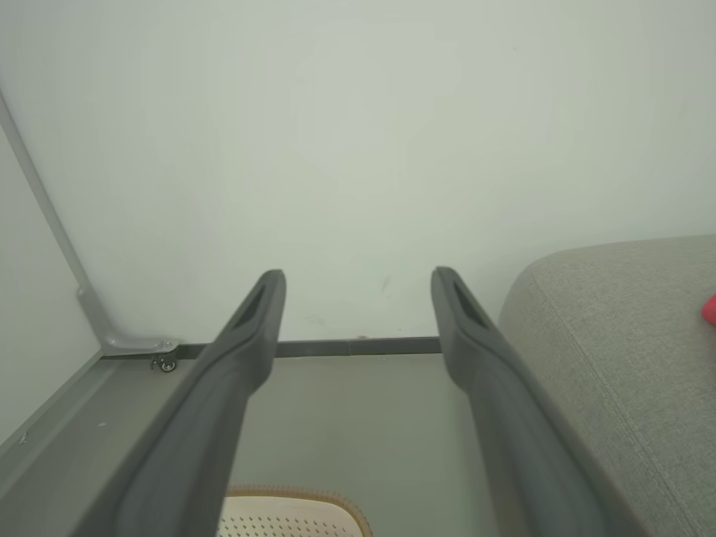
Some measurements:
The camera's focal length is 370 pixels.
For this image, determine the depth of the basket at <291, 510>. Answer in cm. Around 47.8 cm.
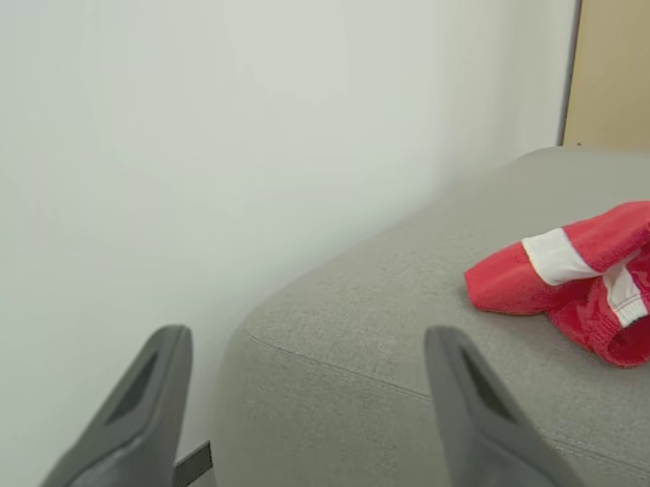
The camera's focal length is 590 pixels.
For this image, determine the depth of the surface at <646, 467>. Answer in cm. Around 38.7 cm.
